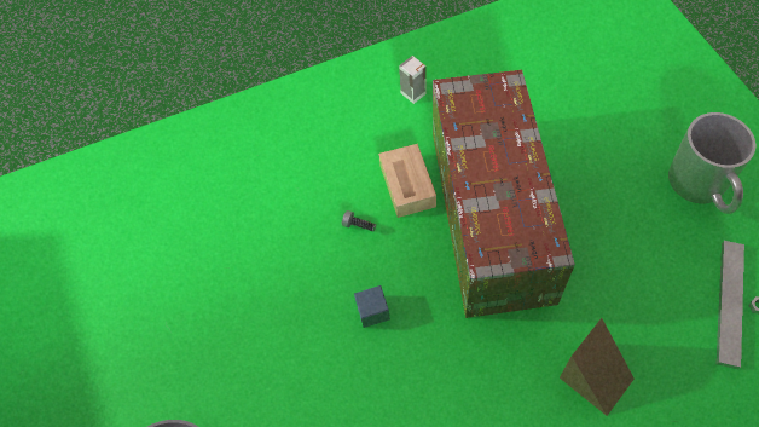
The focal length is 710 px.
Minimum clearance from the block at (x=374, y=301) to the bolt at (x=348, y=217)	7.4 centimetres
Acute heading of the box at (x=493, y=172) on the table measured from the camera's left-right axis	84°
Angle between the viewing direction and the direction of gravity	29°
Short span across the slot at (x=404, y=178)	1.4 centimetres
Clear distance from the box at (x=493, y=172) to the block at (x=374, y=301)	7.9 centimetres
